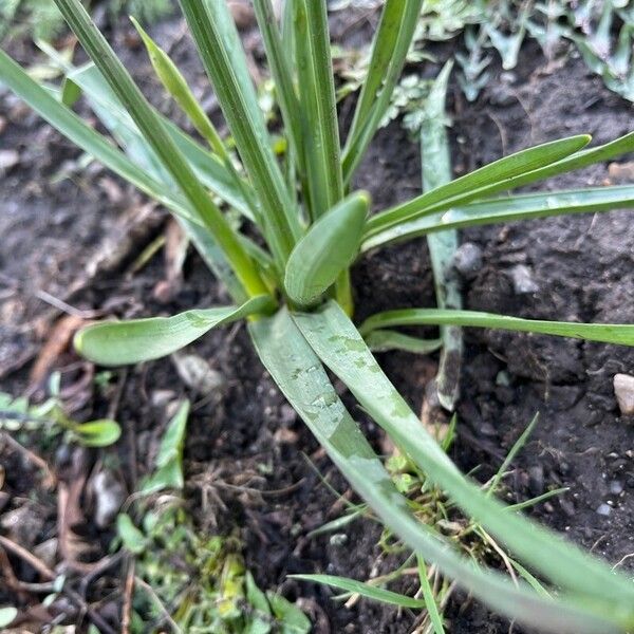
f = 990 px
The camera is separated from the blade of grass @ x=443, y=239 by 15 in.
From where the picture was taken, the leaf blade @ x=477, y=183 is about 13 in away.
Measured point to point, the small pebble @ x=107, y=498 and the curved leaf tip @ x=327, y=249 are 7 in apart.
